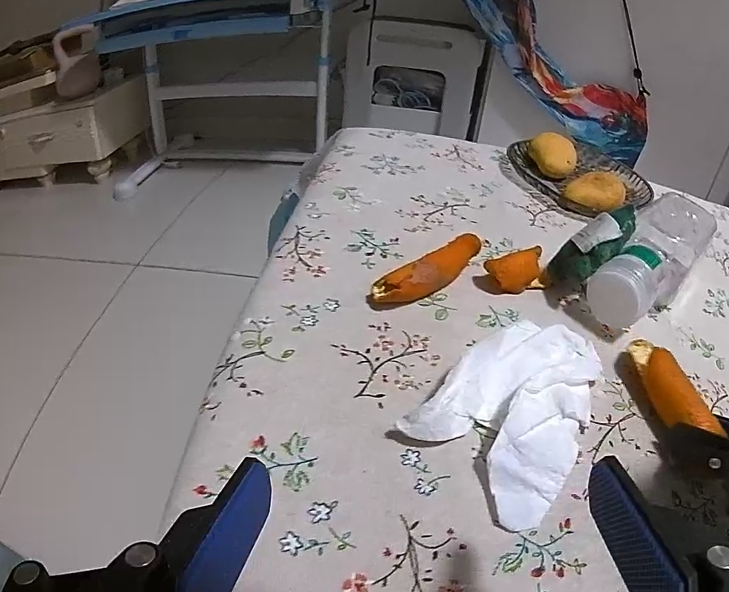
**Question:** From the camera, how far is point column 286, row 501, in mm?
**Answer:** Somewhere near 166 millimeters.

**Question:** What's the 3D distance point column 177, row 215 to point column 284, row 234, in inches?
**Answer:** Approximately 38.9 inches.

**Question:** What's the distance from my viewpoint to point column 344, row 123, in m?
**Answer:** That's 1.249 meters.

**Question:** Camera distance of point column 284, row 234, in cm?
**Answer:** It's roughly 30.9 centimeters from the lens.

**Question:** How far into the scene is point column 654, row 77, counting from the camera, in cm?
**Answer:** Depth: 95.5 centimeters.

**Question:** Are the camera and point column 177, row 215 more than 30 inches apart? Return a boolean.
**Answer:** True

